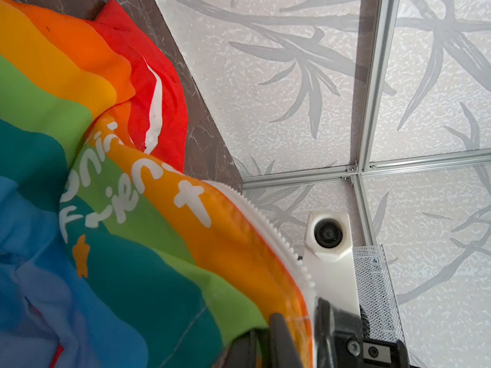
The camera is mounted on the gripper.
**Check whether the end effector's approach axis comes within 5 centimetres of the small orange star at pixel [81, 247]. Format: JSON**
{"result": false}

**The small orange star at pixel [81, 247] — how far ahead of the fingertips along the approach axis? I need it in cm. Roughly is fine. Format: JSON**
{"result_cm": 7}

